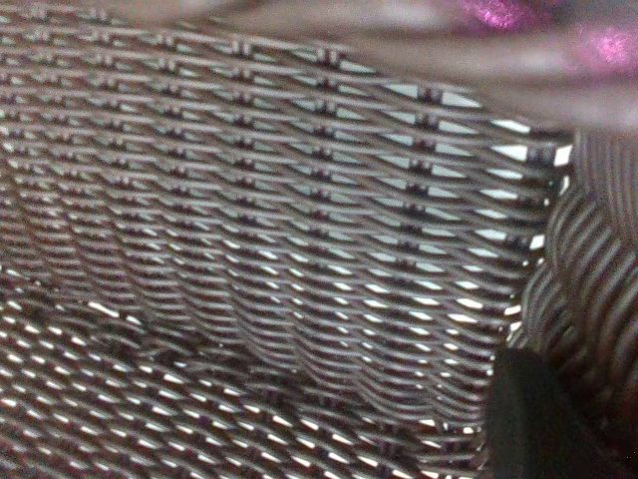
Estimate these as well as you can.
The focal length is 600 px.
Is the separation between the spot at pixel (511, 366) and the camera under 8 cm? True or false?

False.

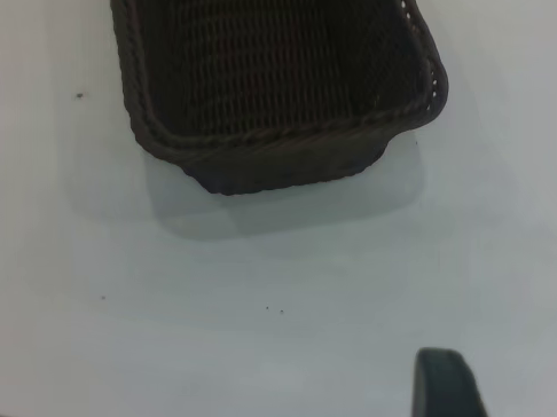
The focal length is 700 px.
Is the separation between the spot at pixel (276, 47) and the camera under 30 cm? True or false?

False.

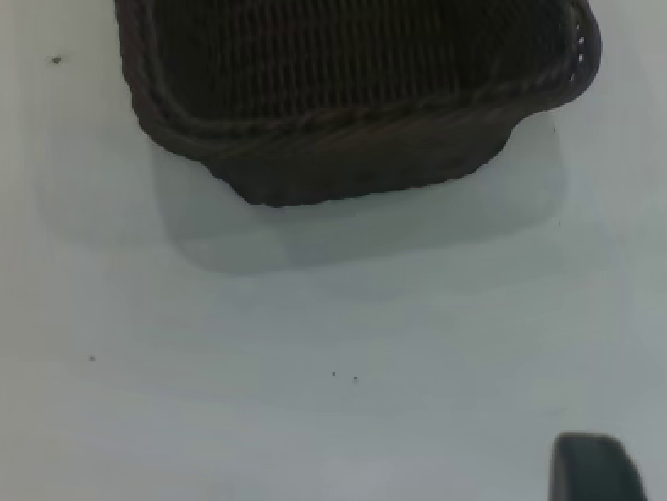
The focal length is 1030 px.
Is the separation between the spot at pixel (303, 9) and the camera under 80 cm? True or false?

True.

